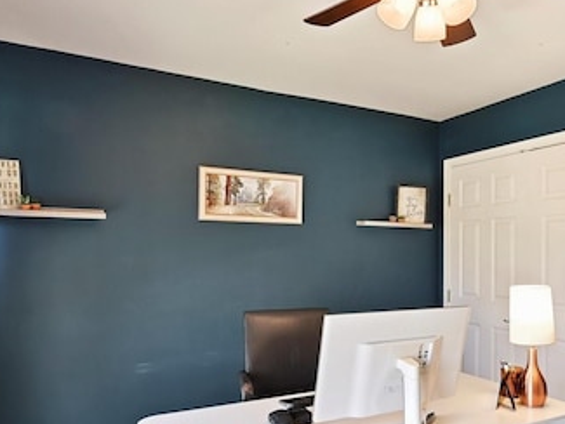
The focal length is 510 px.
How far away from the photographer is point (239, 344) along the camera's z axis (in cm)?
324

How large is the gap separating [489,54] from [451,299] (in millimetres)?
1869

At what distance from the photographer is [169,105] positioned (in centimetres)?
322

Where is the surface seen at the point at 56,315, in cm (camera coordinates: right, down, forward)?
(-118, 57, 289)

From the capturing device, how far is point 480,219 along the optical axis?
354cm

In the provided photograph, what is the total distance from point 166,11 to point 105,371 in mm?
1902

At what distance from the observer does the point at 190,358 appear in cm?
312

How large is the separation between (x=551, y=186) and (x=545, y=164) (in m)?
0.15

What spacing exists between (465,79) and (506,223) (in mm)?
998

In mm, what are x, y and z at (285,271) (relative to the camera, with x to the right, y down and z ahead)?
(40, 410, 3411)

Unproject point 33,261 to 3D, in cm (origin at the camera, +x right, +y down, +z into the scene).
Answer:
(-127, 28, 287)

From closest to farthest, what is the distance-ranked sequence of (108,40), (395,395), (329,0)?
(395,395)
(329,0)
(108,40)

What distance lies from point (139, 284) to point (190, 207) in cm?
53

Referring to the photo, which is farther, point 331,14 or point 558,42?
point 558,42

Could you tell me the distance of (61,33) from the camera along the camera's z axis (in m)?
2.78

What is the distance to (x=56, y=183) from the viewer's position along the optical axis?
9.69ft

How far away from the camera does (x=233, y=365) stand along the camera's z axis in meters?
3.21

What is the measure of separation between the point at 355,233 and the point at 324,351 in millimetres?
2122

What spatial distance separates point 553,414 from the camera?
5.88ft

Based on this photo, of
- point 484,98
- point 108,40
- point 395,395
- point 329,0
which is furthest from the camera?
point 484,98

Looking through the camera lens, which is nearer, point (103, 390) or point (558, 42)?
point (558, 42)

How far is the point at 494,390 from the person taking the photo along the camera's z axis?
2.15 meters

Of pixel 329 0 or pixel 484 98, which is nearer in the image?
pixel 329 0
